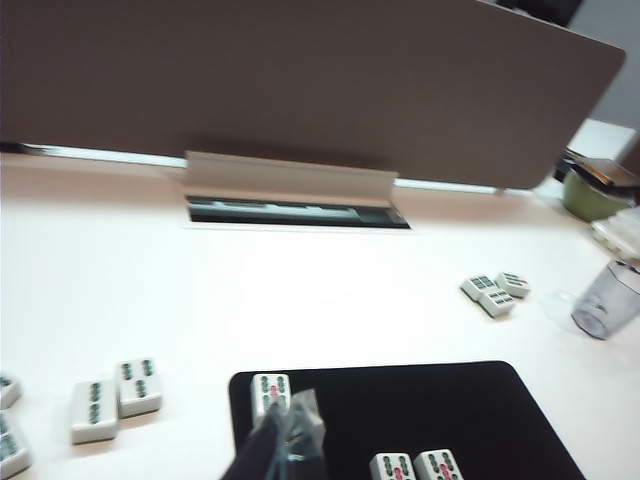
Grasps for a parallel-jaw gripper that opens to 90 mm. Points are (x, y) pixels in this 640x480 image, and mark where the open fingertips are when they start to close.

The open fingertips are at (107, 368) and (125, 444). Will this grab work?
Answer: Yes

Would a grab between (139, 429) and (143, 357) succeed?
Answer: Yes

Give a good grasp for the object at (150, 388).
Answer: [[97, 377], [134, 430]]

